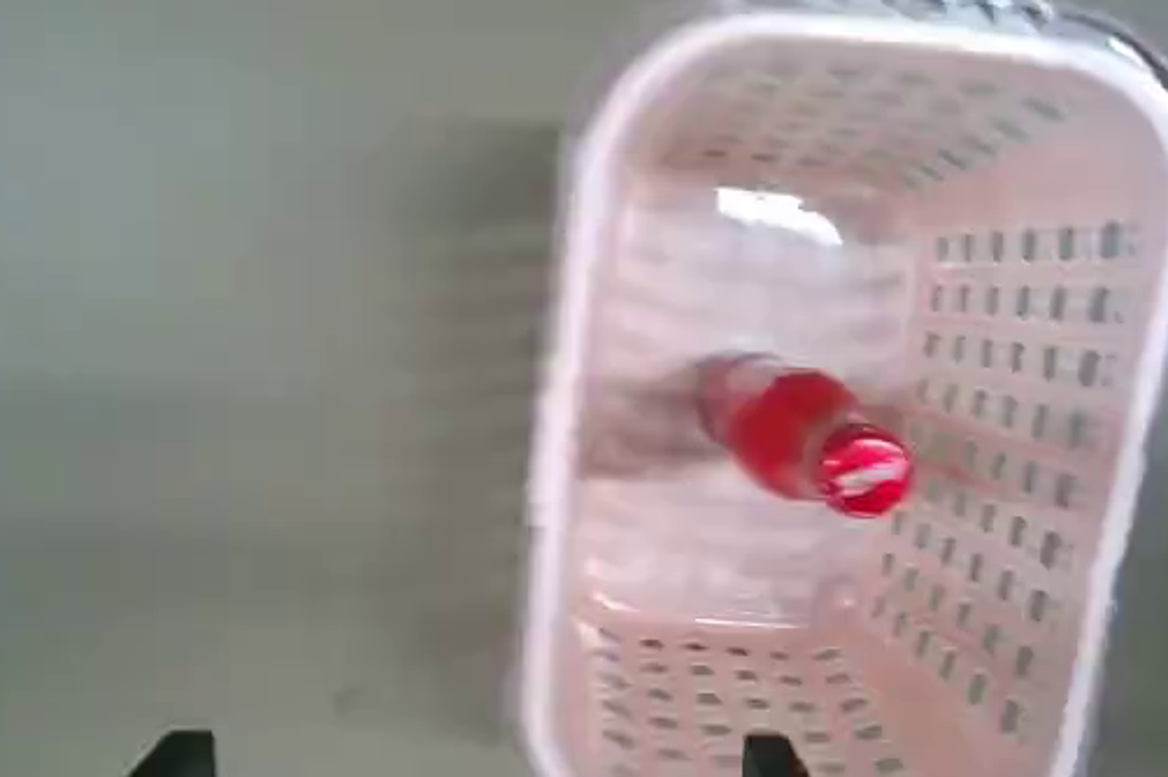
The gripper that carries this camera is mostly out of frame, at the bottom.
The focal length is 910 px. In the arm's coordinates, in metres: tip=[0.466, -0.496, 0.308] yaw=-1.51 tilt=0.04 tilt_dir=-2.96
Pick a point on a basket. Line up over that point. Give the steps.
Basket: at (557, 561)
Where the gripper would land: (523, 449)
Error right in the picture ≈ 0.015 m
Error up in the picture ≈ -0.010 m
Picture right, in the arm's axes = (cos(yaw), sin(yaw)) = (cos(-1.51), sin(-1.51)) = (0.061, -0.998)
Picture up, in the arm's axes = (-sin(yaw), cos(yaw)) = (0.998, 0.061)
Move = error right × picture right + error up × picture up = 0.015 × (0.061, -0.998) + (-0.010) × (0.998, 0.061) = (-0.009, -0.016) m
New position = tip + move = (0.466, -0.496) + (-0.009, -0.016) = (0.457, -0.512) m
Distance to move = √((-0.009)² + (-0.016)²) = 0.018 m
Lined up already (within 0.02 m)? 0.018 < 0.02, so yes
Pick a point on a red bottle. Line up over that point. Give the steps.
Red bottle: at (801, 431)
Where the gripper would land: (523, 449)
Error right in the picture ≈ 0.097 m
Error up in the picture ≈ 0.032 m
Picture right, in the arm's axes = (cos(yaw), sin(yaw)) = (cos(-1.51), sin(-1.51)) = (0.061, -0.998)
Picture up, in the arm's axes = (-sin(yaw), cos(yaw)) = (0.998, 0.061)
Move = error right × picture right + error up × picture up = 0.097 × (0.061, -0.998) + 0.032 × (0.998, 0.061) = (0.038, -0.095) m
New position = tip + move = (0.466, -0.496) + (0.038, -0.095) = (0.504, -0.591) m
Distance to move = √(0.038² + (-0.095)²) = 0.102 m
Lined up already (within 0.02 m)? 0.102 ≥ 0.02, so no
